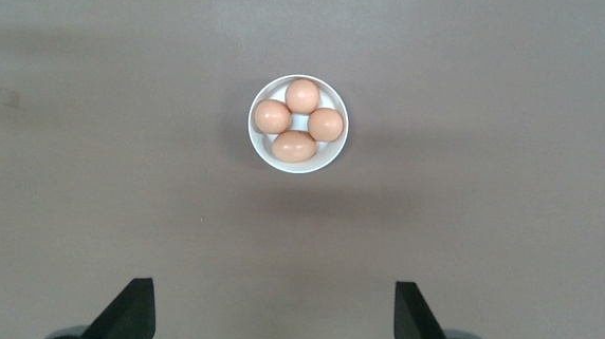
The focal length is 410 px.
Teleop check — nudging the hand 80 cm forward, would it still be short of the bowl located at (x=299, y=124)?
Nope.
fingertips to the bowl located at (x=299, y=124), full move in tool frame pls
0.7 cm to the right, 3.9 cm up, 36.8 cm forward.
